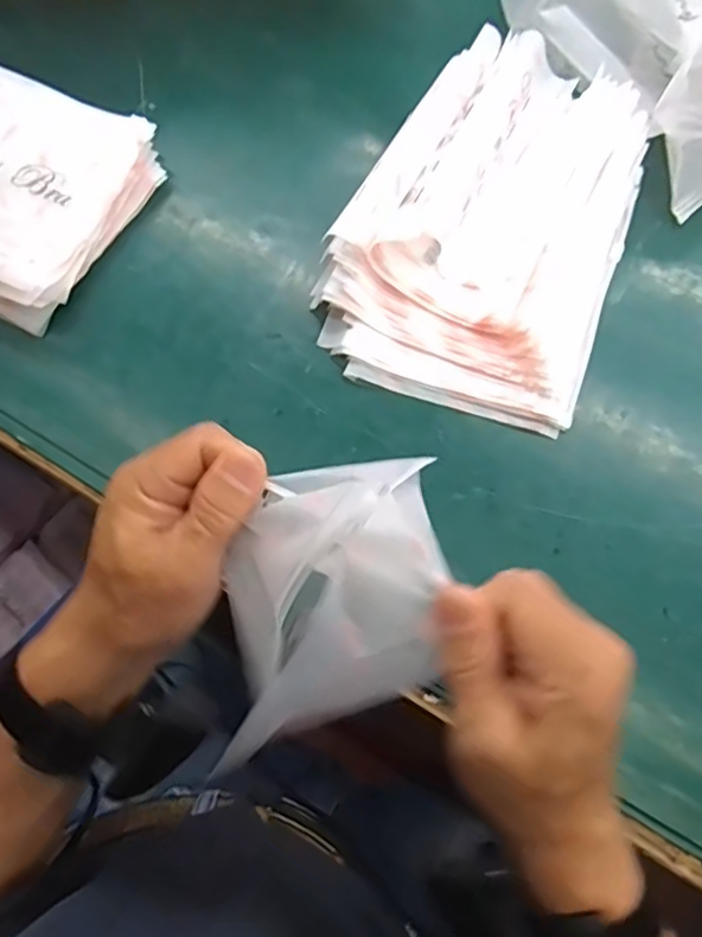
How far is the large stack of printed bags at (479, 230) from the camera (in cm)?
44.4
